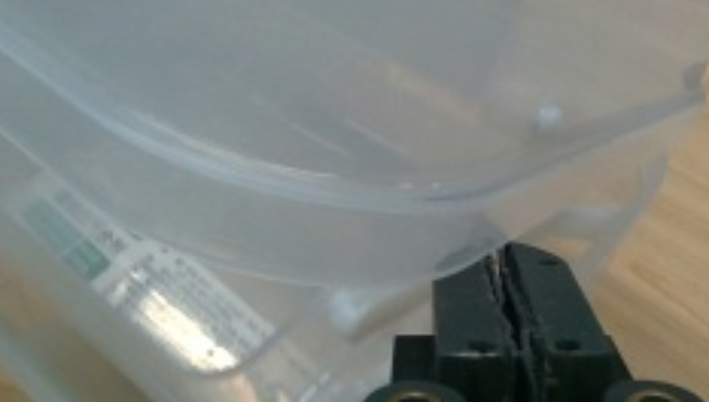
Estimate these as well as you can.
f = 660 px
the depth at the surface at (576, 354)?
The camera is 74 mm from the surface at (576, 354).
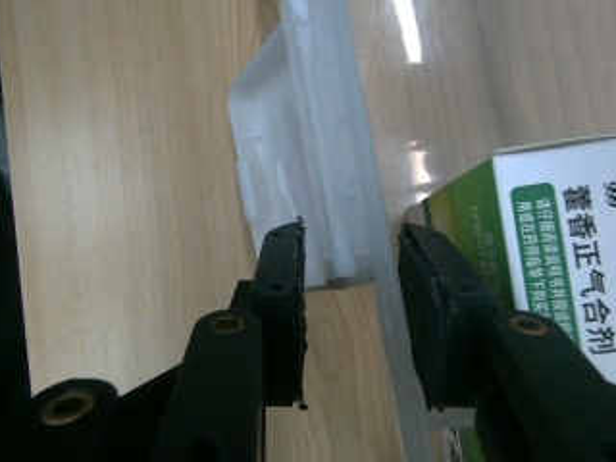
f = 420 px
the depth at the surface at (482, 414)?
The camera is 67 mm from the surface at (482, 414).
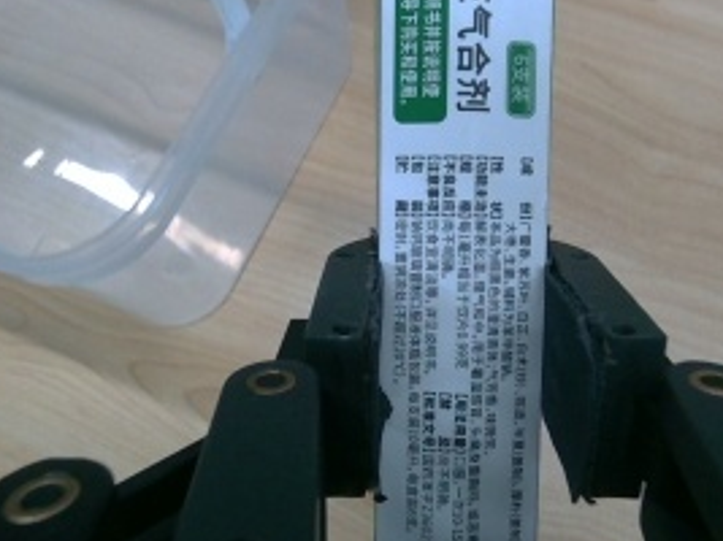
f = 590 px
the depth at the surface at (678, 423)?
The camera is 64 mm from the surface at (678, 423).
